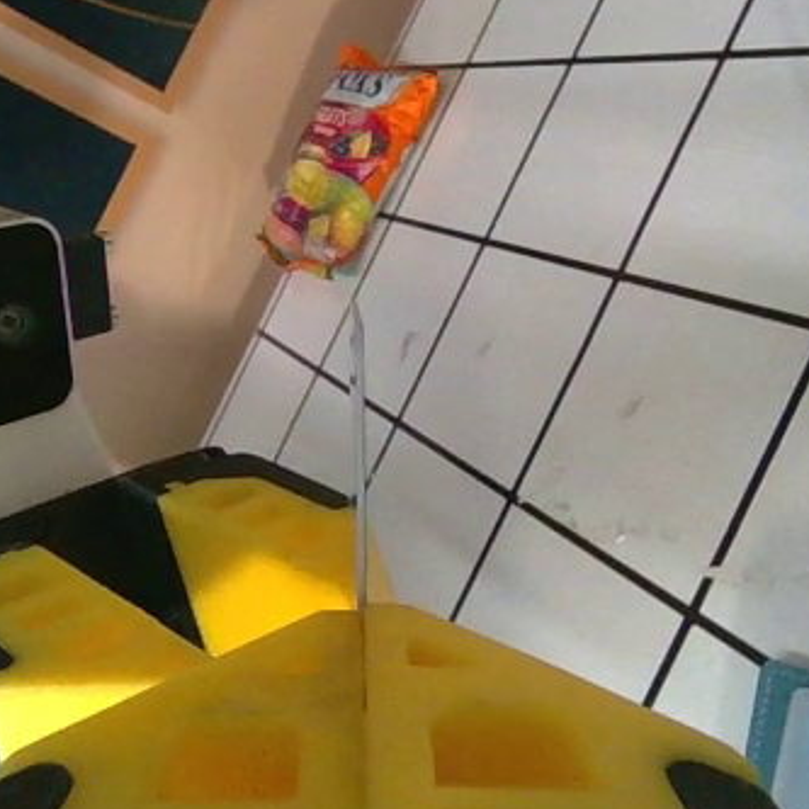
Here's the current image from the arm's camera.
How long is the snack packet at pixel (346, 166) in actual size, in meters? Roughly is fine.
0.14 m.

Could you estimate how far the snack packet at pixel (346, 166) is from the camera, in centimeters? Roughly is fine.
The depth is 57 cm.

